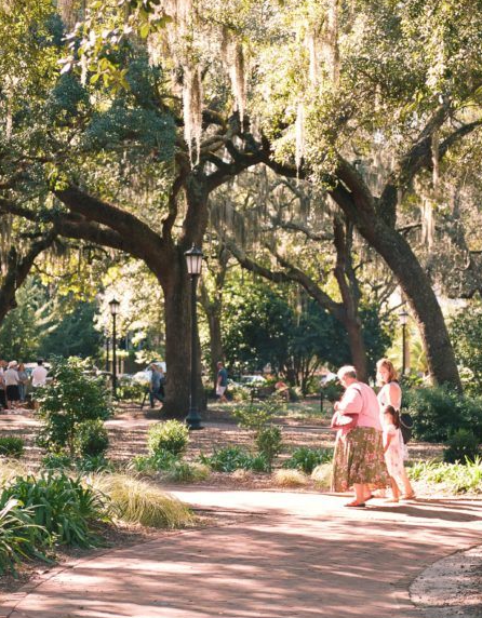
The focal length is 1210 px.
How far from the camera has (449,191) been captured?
27438 mm

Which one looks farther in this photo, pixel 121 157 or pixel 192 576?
pixel 121 157

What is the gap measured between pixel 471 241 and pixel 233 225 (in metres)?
9.96

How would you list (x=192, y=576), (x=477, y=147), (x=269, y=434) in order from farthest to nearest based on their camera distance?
(x=477, y=147)
(x=269, y=434)
(x=192, y=576)

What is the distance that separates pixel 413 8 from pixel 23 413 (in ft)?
69.0

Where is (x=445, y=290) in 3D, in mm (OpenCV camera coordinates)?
(7120, -668, 42564)

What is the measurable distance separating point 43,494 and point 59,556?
1034 mm

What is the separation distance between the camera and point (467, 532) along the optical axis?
493 inches

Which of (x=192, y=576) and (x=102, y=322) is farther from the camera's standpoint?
(x=102, y=322)

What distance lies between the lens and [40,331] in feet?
216

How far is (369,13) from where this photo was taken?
1924 centimetres

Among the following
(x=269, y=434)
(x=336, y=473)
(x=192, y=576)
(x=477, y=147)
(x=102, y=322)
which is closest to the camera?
(x=192, y=576)

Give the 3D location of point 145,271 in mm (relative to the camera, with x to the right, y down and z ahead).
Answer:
(-3578, -1395, 45328)

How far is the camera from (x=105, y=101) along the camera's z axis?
23.4 m

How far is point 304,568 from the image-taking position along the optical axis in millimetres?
10201

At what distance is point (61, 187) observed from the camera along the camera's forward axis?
2371 cm

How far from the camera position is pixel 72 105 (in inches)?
905

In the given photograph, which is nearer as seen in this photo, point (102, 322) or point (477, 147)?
point (477, 147)

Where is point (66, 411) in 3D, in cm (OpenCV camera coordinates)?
(-246, 144, 1712)

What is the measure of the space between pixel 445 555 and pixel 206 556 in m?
2.21

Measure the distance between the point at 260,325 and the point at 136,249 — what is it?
31926 mm

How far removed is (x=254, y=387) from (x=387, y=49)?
31.0m

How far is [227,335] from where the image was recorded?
203 ft
